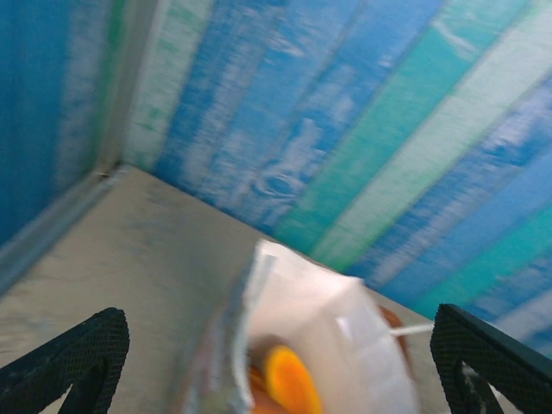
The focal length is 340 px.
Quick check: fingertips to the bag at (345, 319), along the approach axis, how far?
about 190 mm

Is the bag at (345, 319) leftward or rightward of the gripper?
right

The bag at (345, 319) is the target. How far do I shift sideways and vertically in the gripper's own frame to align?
69 mm to the right; 191 mm down

